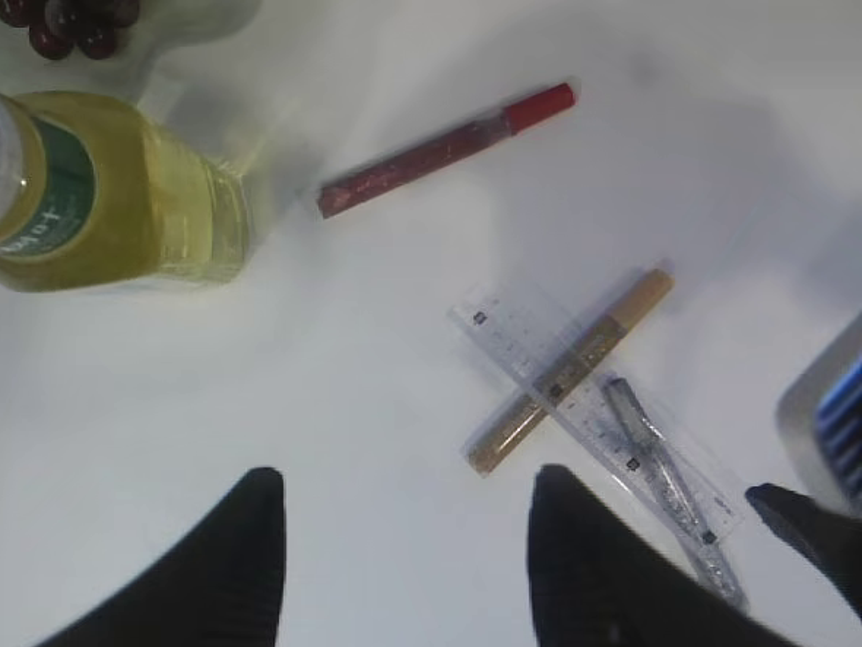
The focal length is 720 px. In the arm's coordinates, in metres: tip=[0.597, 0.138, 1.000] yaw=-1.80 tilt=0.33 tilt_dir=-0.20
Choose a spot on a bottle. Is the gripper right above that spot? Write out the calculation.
Bottle: pixel (67, 193)
Where the gripper would land: (406, 371)
Gap right in the picture ≈ -0.090 m
Gap up in the picture ≈ 0.063 m
Picture right, in the arm's axes = (cos(yaw), sin(yaw)) = (cos(-1.80), sin(-1.80)) = (-0.227, -0.974)
Picture up, in the arm's axes = (-sin(yaw), cos(yaw)) = (0.974, -0.227)
Move = gap right * picture right + gap up * picture up = -0.090 * (-0.227, -0.974) + 0.063 * (0.974, -0.227) = (0.082, 0.073) m
New position = tip + move = (0.597, 0.138) + (0.082, 0.073) = (0.679, 0.211) m
Length of the move = sqrt(0.082^2 + 0.073^2) = 0.110 m
Lined up (within 0.02 m)? 0.110 >= 0.02, so no
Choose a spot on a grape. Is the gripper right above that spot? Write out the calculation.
Grape: pixel (48, 44)
Where the gripper would land: (406, 371)
Gap right in the picture ≈ -0.160 m
Gap up in the picture ≈ 0.148 m
Picture right, in the arm's axes = (cos(yaw), sin(yaw)) = (cos(-1.80), sin(-1.80)) = (-0.227, -0.974)
Picture up, in the arm's axes = (-sin(yaw), cos(yaw)) = (0.974, -0.227)
Move = gap right * picture right + gap up * picture up = -0.160 * (-0.227, -0.974) + 0.148 * (0.974, -0.227) = (0.180, 0.122) m
New position = tip + move = (0.597, 0.138) + (0.180, 0.122) = (0.777, 0.260) m
Length of the move = sqrt(0.180^2 + 0.122^2) = 0.217 m
Lined up (within 0.02 m)? 0.217 >= 0.02, so no
